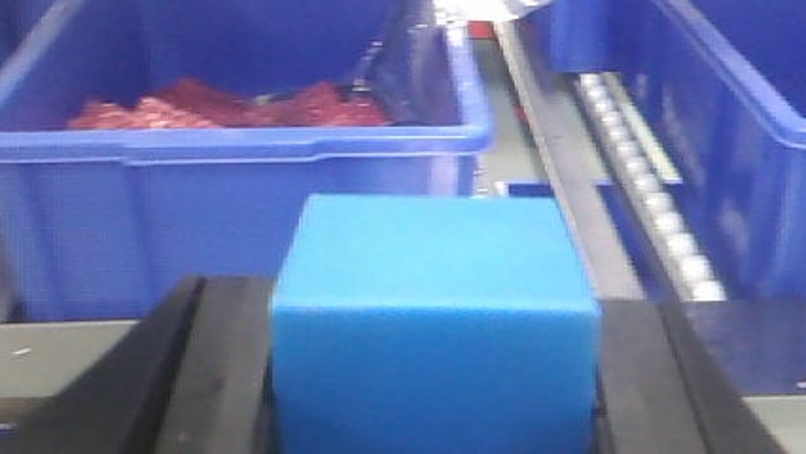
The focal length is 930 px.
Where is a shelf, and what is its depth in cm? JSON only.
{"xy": [638, 178], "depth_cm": 90.6}
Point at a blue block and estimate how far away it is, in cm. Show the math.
Pixel: (432, 377)
Edge pixels: (275, 389), (595, 389)
Size in the image = 595 − 275 = 320 px
Real size ≈ 3.3 cm
Distance = focal length × real size ÷ size in the image = 930 × 3.3 ÷ 320 = 9.6 cm
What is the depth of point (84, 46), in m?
0.854
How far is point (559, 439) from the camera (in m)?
0.099
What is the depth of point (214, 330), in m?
0.103
